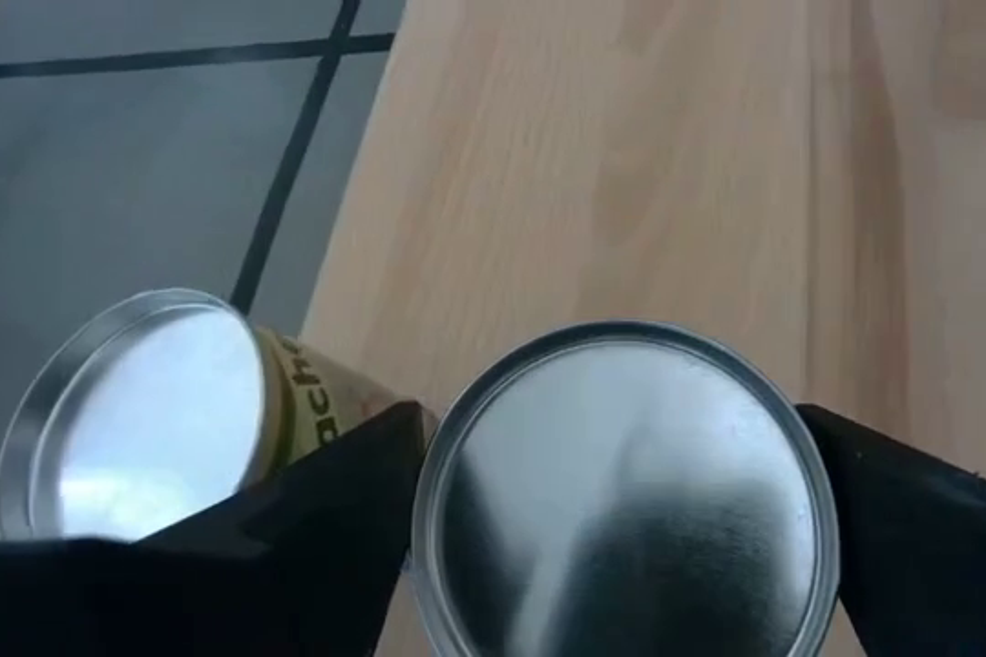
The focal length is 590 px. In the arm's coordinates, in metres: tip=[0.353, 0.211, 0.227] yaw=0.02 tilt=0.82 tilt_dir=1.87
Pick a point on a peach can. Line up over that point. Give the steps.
Peach can: at (621, 491)
Spot straight below the gripper: (620, 437)
Error right in the image ≈ 0.003 m
Error up in the image ≈ -0.012 m
Image right, in the arm's axes = (cos(yaw), sin(yaw)) = (cos(0.02), sin(0.02)) = (1.000, 0.020)
Image up, in the arm's axes = (-sin(yaw), cos(yaw)) = (-0.020, 1.000)
Move = error right * image right + error up * image up = 0.003 * (1.000, 0.020) + (-0.012) * (-0.020, 1.000) = (0.003, -0.012) m
Target = tip + move = (0.353, 0.211) + (0.003, -0.012) = (0.356, 0.199) m
Length of the move = sqrt(0.003^2 + (-0.012)^2) = 0.012 m
Lined up before the move (within 0.02 m)? 0.012 < 0.02, so yes
